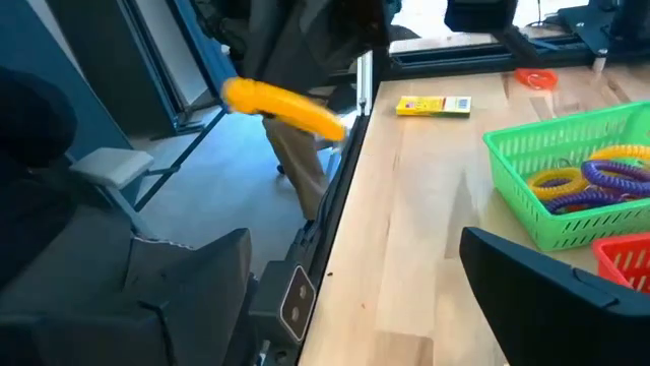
If the green basket at pixel (529, 147) were pushed to the left in the image, would it end up nearer the photo's centre? Format: JSON
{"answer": "yes"}

To hide the part of the green basket at pixel (529, 147), which half of the photo should you cover, the left or right? Format: JSON
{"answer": "right"}

